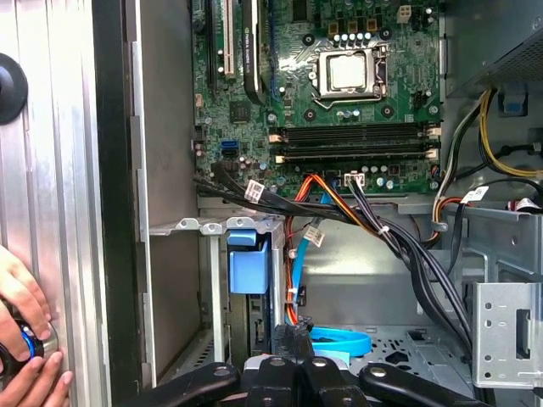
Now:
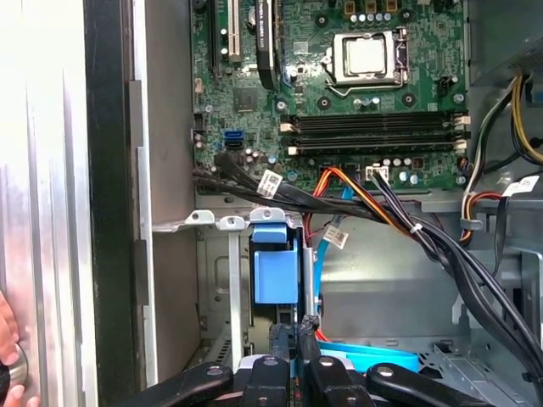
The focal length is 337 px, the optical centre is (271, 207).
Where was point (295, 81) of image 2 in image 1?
[284, 95]
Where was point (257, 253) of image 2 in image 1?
[232, 253]
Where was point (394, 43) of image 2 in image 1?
[374, 60]
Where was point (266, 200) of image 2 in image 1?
[253, 204]
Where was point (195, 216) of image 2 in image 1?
[184, 223]
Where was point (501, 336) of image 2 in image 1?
[442, 325]
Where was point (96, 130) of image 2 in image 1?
[105, 156]
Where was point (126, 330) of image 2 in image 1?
[130, 311]
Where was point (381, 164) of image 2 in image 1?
[359, 171]
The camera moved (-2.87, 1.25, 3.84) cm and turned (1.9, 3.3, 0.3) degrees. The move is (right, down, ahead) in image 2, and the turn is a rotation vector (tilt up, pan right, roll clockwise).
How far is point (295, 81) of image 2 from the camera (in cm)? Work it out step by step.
Match in image 1: (284, 95)
Lens distortion: small
Corrected for the turn = (284, 95) rotated by (-1.9, -3.3, -0.3) degrees = (264, 107)
Shift in x = 264 - 295 = -31 px
Pixels from centre = 264 - 271 = -7 px
Depth = (focal length · move right - pixels from centre · move ahead) / shift = (337 · (-2.87) - (-7) · 3.84) / (-31) = (-967.19 - (-26.88)) / (-31) = -940.31 / (-31) = 30.3 cm
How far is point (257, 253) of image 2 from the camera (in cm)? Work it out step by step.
Match in image 1: (232, 253)
Lens distortion: small
Corrected for the turn = (232, 253) rotated by (-1.9, -3.3, -0.3) degrees = (212, 265)
Shift in x = 212 - 257 = -45 px
Pixels from centre = 212 - 271 = -59 px
Depth = (focal length · move right - pixels from centre · move ahead) / shift = (337 · (-2.87) - (-59) · 3.84) / (-45) = (-967.19 - (-226.56)) / (-45) = -740.63 / (-45) = 16.5 cm
